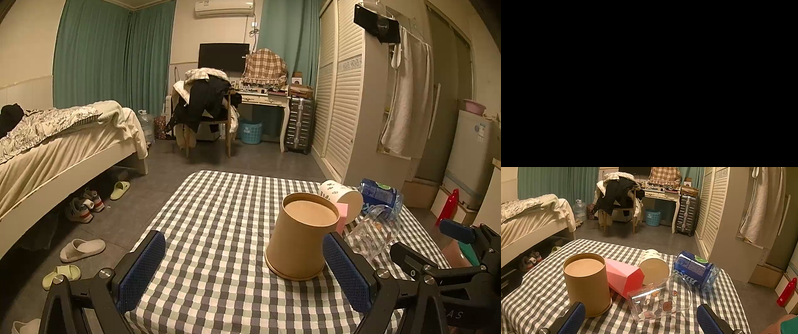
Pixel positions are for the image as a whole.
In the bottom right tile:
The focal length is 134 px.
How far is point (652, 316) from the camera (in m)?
0.202
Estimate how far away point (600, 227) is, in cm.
220.9
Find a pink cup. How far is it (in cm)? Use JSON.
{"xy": [624, 277], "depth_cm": 23.1}
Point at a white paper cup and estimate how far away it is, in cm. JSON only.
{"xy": [654, 266], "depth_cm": 28.3}
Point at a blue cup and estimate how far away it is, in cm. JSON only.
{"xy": [696, 271], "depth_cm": 28.9}
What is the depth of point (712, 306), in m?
0.264
